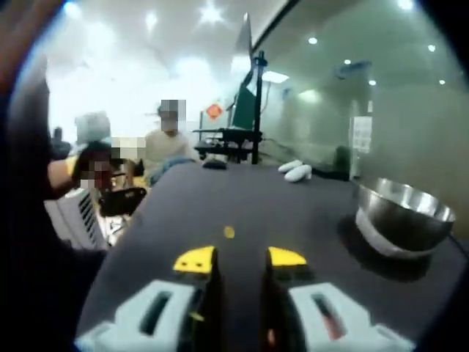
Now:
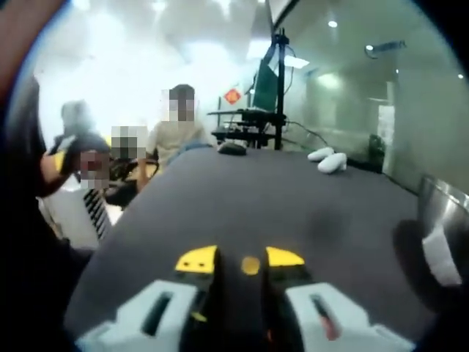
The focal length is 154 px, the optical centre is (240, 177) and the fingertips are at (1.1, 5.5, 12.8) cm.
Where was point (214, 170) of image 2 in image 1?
[200, 182]
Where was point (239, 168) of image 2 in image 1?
[222, 180]
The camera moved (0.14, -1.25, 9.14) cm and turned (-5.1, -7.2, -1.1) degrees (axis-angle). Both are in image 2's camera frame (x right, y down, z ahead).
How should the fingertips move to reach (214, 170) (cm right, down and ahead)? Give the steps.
In image 1: (200, 182)
Lens distortion: small
With the camera's turn undone = (200, 182) rotated by (5.1, 7.2, 1.1) degrees = (220, 168)
Shift in x = 220 − 214 = 6 px, too small to triangulate
Depth ≈ 34.9 cm
Right of the camera ≈ -6.0 cm
Down from the camera ≈ -1.7 cm
From the fingertips = (right, down, depth) − fingertips = (-6.0, -1.7, 34.9) − (1.1, 5.5, 12.8) = (-7.1, -7.2, 22.1) cm
Between the fingers? no
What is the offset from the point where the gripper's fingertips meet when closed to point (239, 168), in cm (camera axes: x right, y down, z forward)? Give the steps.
In image 1: (222, 180)
Lens distortion: small
With the camera's turn undone = (222, 180) rotated by (5.1, 7.2, 1.1) degrees = (242, 166)
Shift in x = 242 − 239 = 3 px, too small to triangulate
Depth ≈ 37.1 cm
Right of the camera ≈ -0.4 cm
Down from the camera ≈ -2.3 cm
From the fingertips = (right, down, depth) − fingertips = (-0.4, -2.3, 37.1) − (1.1, 5.5, 12.8) = (-1.5, -7.8, 24.3) cm
Between the fingers? no
